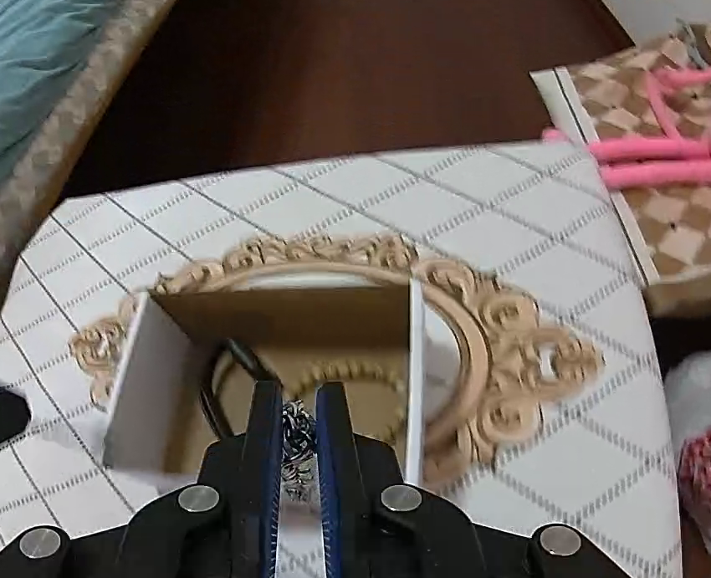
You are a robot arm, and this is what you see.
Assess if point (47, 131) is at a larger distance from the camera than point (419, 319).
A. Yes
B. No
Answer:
A. Yes
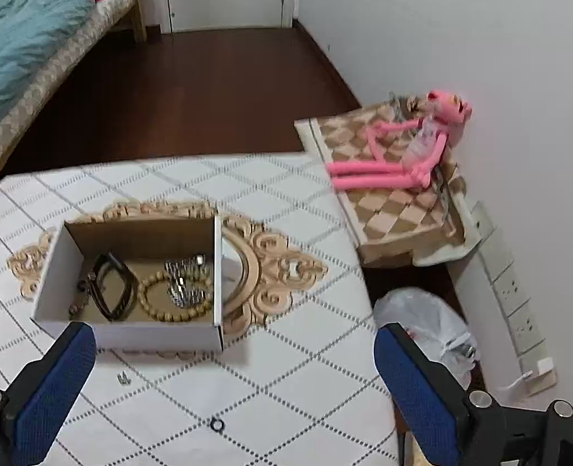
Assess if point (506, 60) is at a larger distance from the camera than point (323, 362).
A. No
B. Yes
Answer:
B. Yes
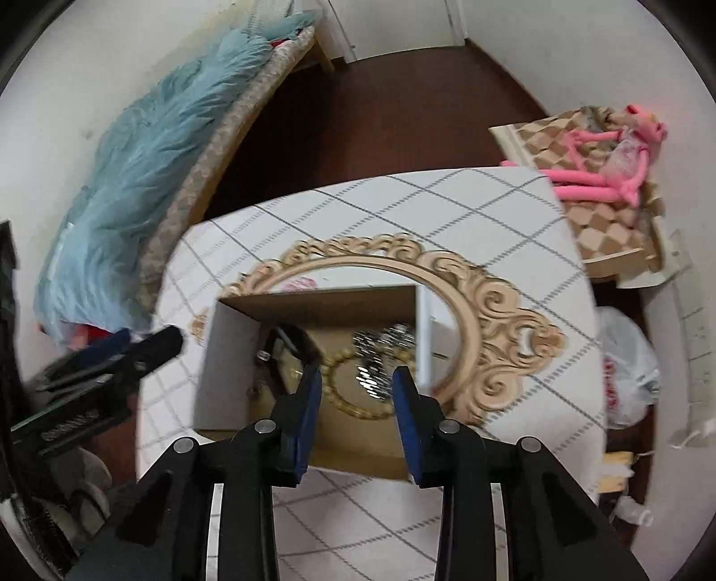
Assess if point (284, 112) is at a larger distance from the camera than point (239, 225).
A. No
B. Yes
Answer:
B. Yes
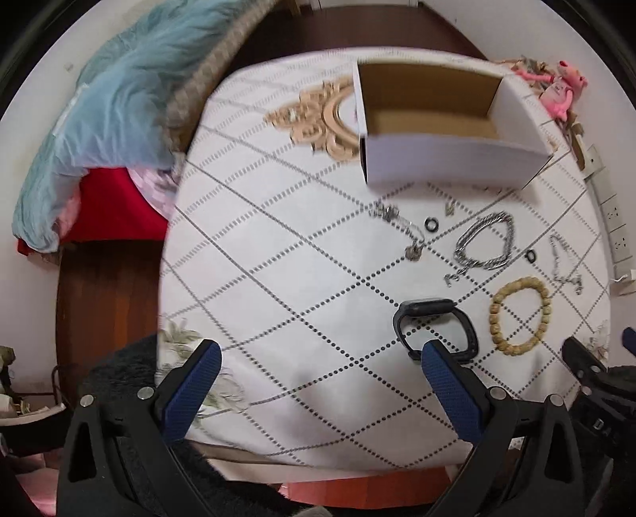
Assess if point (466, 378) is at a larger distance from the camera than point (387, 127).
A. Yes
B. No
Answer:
B. No
